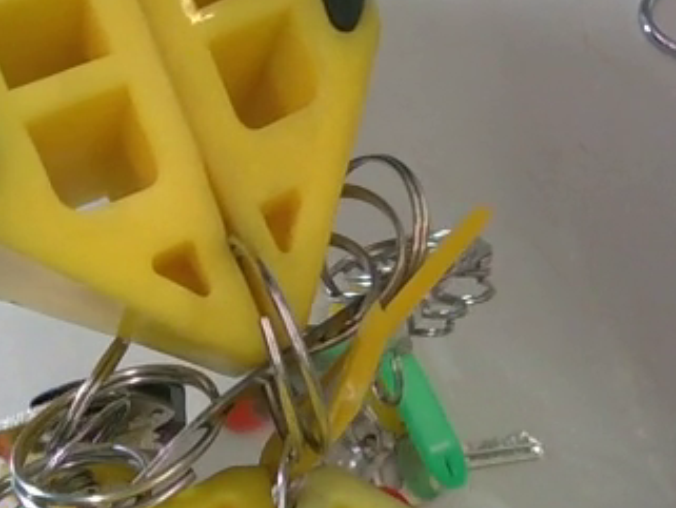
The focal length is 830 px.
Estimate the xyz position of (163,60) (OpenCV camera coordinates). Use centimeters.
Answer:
(-1.7, -1.9, 8.0)

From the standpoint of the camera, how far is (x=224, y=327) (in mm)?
84

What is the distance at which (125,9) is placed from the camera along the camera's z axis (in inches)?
3.06

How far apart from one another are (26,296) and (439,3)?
0.898 ft

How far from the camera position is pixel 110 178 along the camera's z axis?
9.1 centimetres

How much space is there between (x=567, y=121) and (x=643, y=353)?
89mm

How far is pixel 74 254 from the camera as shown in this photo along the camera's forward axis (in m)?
0.076

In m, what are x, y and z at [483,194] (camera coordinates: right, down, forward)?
(0.050, -0.021, 0.292)

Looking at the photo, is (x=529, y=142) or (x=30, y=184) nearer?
(x=30, y=184)

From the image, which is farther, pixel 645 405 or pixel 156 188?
pixel 645 405

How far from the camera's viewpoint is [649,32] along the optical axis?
32.9cm

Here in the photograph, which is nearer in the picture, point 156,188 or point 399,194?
point 156,188

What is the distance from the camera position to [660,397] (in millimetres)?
267

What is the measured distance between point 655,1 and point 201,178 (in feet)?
1.005

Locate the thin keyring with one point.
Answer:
[274,315]

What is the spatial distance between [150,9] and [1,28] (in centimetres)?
1.4

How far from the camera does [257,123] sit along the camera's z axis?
9.8 centimetres

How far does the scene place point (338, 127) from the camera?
9.0cm

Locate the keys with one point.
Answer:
(430, 431)
